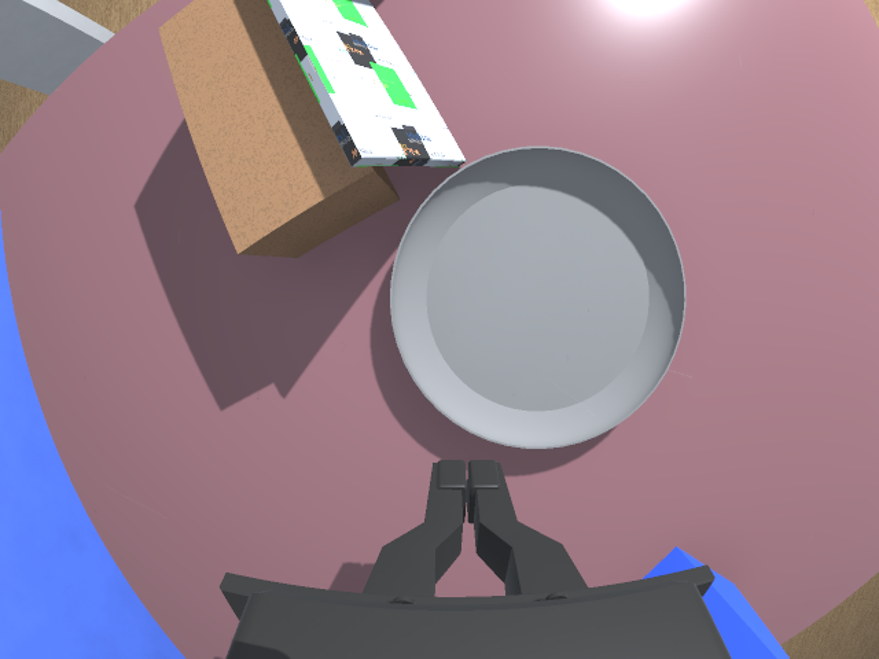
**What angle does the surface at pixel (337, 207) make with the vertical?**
0 deg

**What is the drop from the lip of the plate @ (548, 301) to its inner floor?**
12 mm

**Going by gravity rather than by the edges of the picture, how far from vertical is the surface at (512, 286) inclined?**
90 deg

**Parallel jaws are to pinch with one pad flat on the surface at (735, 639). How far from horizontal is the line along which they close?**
29 deg

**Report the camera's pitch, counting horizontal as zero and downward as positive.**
81 deg

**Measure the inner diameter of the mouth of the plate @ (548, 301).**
144 mm

